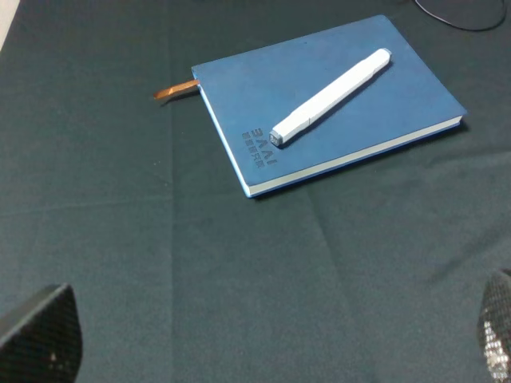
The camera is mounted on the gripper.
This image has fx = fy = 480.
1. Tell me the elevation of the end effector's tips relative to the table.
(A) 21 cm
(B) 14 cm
A
